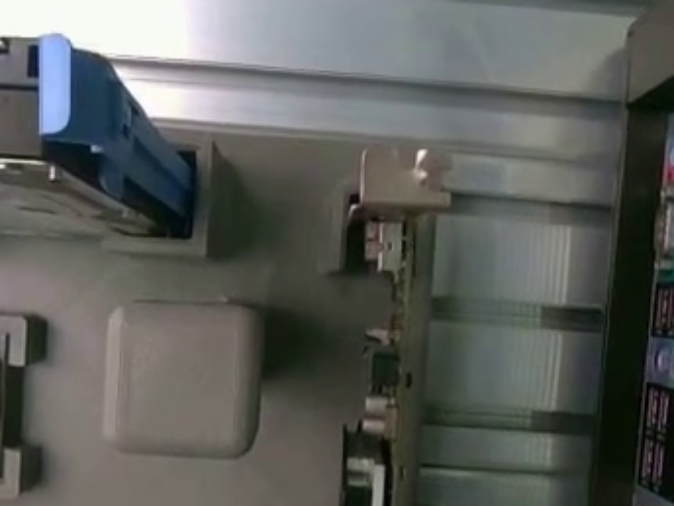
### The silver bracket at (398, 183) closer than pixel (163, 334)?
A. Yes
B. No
B

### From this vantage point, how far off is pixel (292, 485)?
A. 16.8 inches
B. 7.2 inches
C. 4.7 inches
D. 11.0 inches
D

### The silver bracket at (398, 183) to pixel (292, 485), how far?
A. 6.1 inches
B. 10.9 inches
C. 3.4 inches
A

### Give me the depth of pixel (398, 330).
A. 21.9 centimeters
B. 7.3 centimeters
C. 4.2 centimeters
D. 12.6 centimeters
A

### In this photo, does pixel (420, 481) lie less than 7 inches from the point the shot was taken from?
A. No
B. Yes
A

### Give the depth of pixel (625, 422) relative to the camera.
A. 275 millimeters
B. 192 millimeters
A

